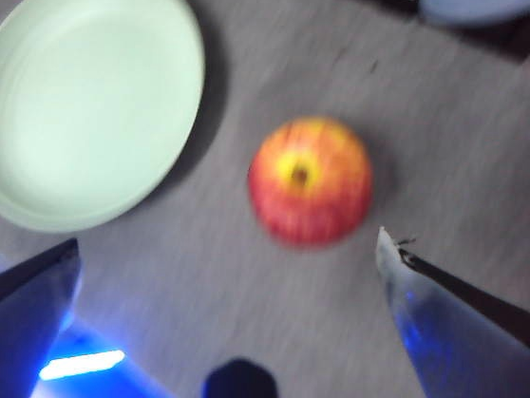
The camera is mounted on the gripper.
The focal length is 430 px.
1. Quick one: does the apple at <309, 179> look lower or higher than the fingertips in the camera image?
Higher.
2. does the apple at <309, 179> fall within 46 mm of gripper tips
No.
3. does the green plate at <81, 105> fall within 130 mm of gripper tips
No.
